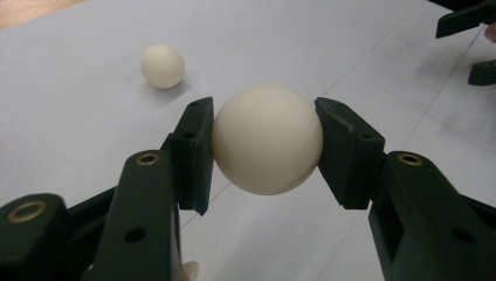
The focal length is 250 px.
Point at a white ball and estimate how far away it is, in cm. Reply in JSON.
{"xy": [163, 62], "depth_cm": 22.5}
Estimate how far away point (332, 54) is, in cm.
31.1
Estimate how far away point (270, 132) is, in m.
0.093
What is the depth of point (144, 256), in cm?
4.8
